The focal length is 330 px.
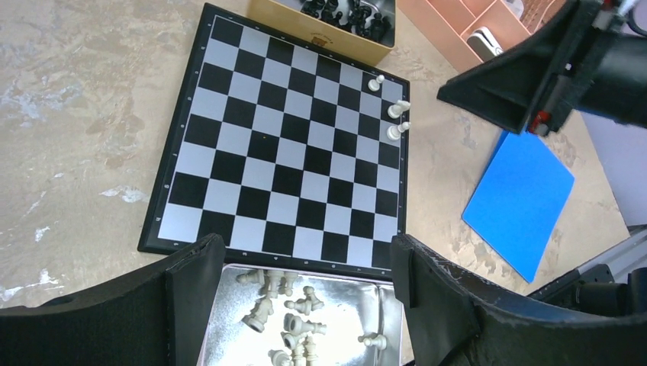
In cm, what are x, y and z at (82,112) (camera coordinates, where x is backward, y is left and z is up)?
(-30.6, 23.3, 7.0)

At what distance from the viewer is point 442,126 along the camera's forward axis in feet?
1.634

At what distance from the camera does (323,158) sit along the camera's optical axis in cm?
38.1

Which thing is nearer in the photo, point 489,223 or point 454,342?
point 454,342

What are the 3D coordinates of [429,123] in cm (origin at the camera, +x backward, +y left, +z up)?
(-48.7, -15.0, 9.3)

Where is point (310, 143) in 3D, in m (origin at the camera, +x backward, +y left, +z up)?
(-0.378, 0.021, 0.049)

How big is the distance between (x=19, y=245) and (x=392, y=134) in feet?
1.273

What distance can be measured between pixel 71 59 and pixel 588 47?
434mm

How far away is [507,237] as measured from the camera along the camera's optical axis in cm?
49.5

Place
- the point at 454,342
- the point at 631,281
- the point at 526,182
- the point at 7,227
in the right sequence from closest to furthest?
the point at 454,342 → the point at 7,227 → the point at 631,281 → the point at 526,182

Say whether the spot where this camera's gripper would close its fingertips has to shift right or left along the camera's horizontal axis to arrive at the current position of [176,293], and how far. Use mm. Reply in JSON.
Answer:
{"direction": "left", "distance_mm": 38}

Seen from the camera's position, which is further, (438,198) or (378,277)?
(438,198)

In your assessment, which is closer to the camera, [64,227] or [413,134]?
[64,227]

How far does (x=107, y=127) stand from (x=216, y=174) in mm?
111

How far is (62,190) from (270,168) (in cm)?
18.6

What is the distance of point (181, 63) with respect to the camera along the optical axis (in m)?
0.356

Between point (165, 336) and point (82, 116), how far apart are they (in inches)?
11.89

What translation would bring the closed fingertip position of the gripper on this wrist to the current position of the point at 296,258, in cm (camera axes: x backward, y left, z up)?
(-19.3, 2.5, -5.0)

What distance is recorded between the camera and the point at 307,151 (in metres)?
0.375

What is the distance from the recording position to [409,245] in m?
0.128

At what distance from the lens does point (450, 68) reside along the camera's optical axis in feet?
1.762

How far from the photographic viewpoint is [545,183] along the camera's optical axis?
1.824ft

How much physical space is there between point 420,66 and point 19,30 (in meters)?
0.479

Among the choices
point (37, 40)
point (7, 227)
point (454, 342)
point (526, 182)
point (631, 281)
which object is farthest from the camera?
point (526, 182)

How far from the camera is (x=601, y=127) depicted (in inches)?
26.99

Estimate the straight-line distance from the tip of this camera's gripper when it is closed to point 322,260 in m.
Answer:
0.211

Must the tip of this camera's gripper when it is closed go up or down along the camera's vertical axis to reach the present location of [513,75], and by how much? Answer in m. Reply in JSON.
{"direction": "up", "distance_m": 0.113}
